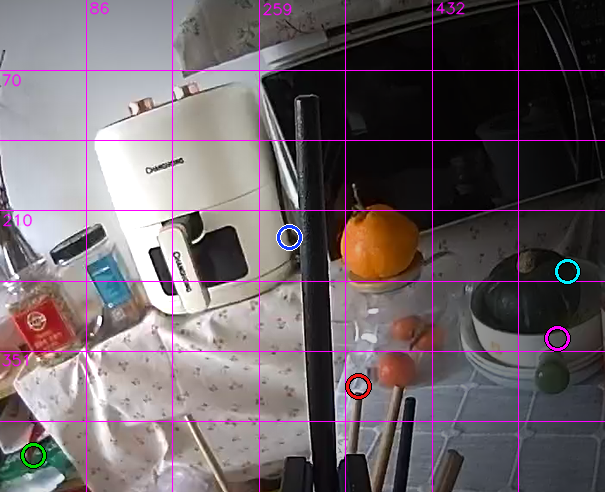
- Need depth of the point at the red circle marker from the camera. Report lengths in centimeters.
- 59.1 cm
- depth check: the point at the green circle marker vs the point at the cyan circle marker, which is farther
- the point at the green circle marker
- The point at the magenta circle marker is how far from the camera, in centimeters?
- 42.3 cm
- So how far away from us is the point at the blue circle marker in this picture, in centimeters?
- 75.3 cm
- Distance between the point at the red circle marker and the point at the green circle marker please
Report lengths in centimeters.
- 61.5 cm
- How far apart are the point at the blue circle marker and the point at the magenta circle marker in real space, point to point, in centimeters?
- 41.8 cm
